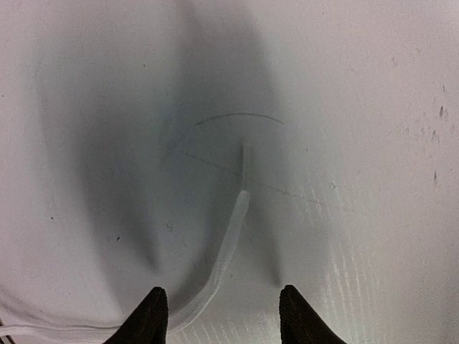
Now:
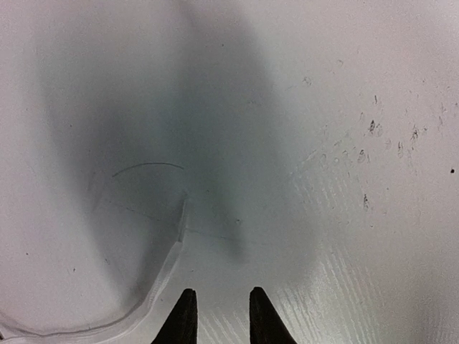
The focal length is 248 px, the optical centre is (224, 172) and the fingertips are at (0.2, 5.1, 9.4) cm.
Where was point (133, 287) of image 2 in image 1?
[198, 260]
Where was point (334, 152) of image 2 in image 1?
[414, 128]
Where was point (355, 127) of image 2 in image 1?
[430, 109]
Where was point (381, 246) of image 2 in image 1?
[443, 224]
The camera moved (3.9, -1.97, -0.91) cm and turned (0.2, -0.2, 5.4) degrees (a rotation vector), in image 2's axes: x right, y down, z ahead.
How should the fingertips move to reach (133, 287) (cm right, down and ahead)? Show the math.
Match in image 1: (198, 260)
Lens distortion: too large to triangulate
Estimated depth ≈ 11.2 cm
Right of the camera ≈ -4.7 cm
Down from the camera ≈ 5.9 cm
Offset = (right, down, depth) - fingertips = (-4.7, 5.9, 11.2) - (0.2, 5.1, 9.4) = (-4.9, 0.8, 1.8) cm
Is that point where the fingertips would close? maybe
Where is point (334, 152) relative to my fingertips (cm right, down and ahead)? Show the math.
Match in image 1: (414, 128)
Lens distortion: too large to triangulate
Estimated depth ≈ 9.9 cm
Right of the camera ≈ 4.7 cm
Down from the camera ≈ -0.9 cm
Offset = (right, down, depth) - fingertips = (4.7, -0.9, 9.9) - (0.2, 5.1, 9.4) = (4.5, -6.0, 0.5) cm
Is that point where the fingertips would close? no
